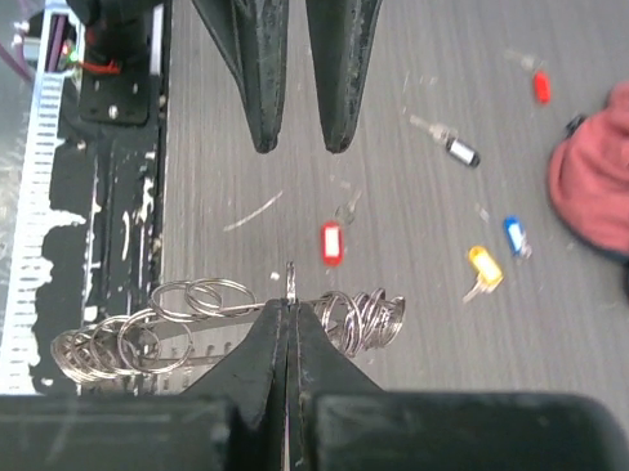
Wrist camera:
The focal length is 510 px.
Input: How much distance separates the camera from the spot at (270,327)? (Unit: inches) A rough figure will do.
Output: 5 in
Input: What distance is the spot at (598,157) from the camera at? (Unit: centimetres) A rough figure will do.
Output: 63 cm
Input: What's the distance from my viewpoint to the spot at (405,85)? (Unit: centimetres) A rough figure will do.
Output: 66 cm
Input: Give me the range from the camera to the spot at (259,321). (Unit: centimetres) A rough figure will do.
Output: 12 cm
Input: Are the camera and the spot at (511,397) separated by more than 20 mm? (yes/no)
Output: Yes
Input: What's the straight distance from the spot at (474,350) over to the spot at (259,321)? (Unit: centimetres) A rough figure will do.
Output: 49 cm
